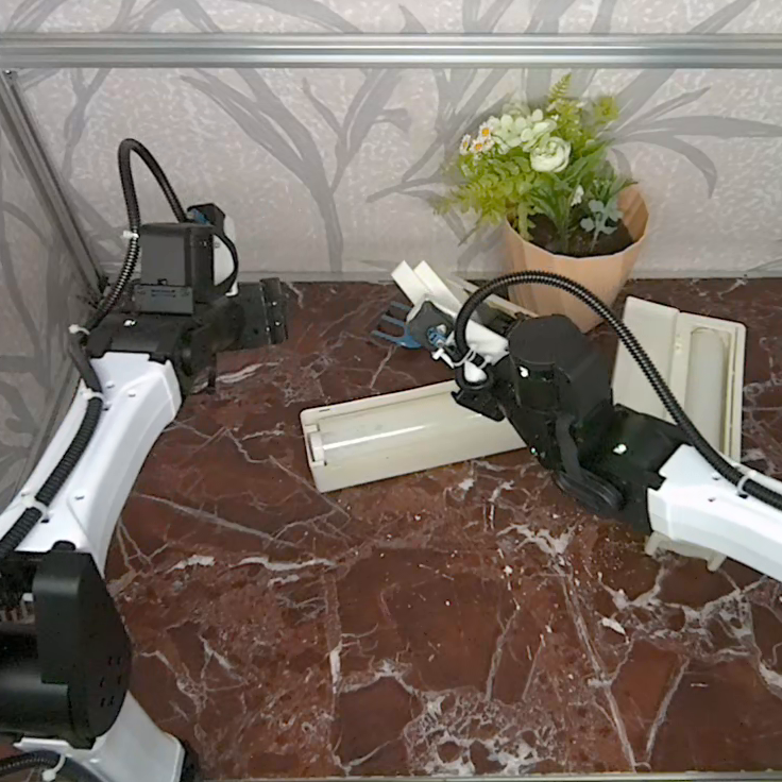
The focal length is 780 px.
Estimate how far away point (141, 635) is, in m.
0.883
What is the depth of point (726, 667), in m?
0.859
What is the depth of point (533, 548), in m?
0.947
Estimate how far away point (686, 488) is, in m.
0.550
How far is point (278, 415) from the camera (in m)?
1.072
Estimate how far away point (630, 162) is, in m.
1.120
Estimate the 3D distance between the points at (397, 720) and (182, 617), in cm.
27.1
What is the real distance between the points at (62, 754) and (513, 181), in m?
0.716
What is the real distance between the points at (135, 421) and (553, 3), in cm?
70.1
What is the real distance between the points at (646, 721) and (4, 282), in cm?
95.3
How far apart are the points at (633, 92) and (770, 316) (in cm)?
41.1
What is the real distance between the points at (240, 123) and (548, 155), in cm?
42.4
